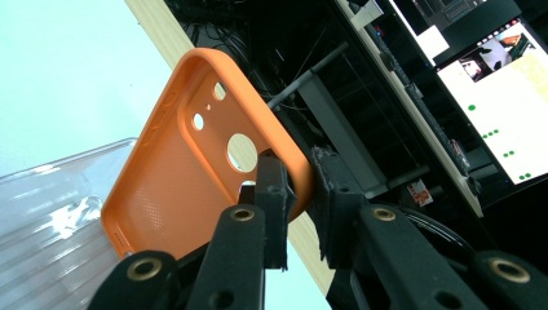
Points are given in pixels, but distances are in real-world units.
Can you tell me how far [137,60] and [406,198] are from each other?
1.66 m

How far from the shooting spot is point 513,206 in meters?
1.05

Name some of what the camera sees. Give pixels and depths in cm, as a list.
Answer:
- phone case [188,168]: 13.2 cm
- monitor [496,110]: 116.0 cm

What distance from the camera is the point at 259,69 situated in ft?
6.13

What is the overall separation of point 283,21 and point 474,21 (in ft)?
3.26

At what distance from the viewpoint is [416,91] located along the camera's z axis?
128.8 centimetres

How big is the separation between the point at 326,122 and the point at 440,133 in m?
0.60

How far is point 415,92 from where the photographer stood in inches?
48.72

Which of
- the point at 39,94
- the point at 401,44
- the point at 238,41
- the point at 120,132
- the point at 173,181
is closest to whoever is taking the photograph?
the point at 173,181

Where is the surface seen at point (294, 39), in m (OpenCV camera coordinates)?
(0.129, -0.718, 1.747)

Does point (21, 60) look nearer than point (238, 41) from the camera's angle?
Yes

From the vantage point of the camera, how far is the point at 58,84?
218 mm

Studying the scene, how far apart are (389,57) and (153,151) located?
1.11 m

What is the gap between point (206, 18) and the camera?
64.83 inches

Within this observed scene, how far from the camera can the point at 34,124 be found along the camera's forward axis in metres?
0.19

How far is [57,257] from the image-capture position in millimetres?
165

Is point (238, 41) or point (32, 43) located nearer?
point (32, 43)

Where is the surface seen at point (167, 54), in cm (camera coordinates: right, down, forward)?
(-13.4, -12.6, 35.2)
